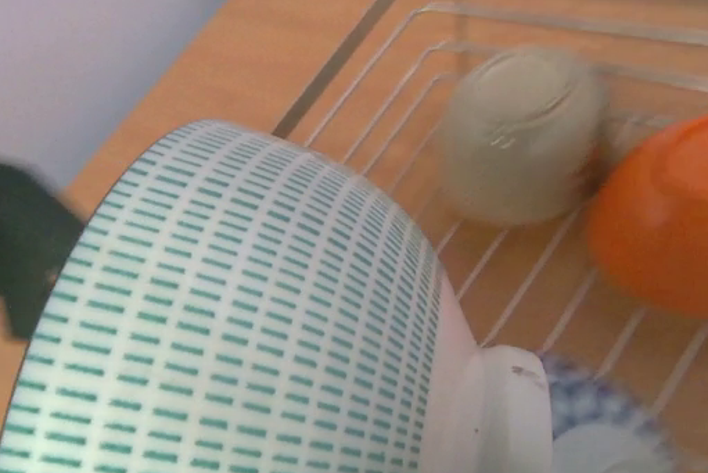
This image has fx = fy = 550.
The width of the beige bowl at (521, 132) is 9.0cm.
The segment joining the green-dashed bowl at (244, 402) and the blue-white zigzag bowl at (611, 458) has a length of 18.4cm.
Between the beige bowl at (521, 132) and the green-dashed bowl at (244, 402), the one more in the foreground is the green-dashed bowl.
